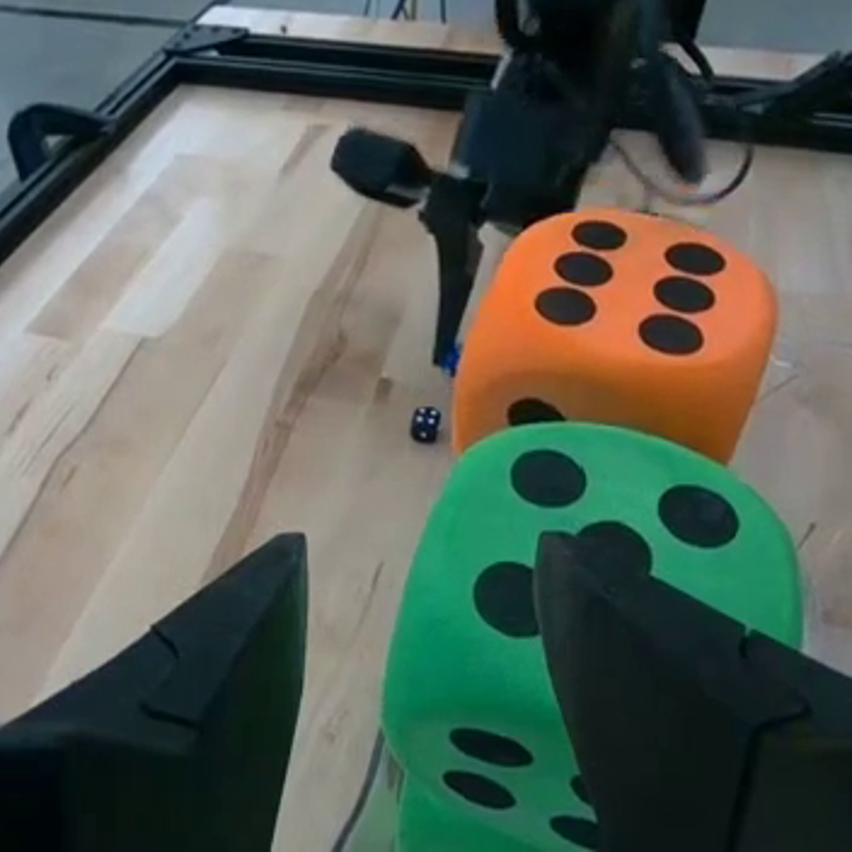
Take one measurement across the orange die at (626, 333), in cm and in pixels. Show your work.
Physical size: about 8.0 cm
Edges: (471, 328), (771, 339)
Size in the image = sqrt((771 - 471)^2 + (339 - 328)^2) = 300 px
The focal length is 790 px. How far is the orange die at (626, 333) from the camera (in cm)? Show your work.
Distance from the camera = focal length * physical size / size in the image = 790 * 8.0 / 300 = 21.1 cm
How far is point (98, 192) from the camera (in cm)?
57.9
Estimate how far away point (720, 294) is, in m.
0.218
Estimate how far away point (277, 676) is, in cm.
8.2
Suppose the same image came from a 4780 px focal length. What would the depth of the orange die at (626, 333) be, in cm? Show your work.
Distance from the camera = focal length * physical size / size in the image = 4780 * 8.0 / 300 = 127.5 cm
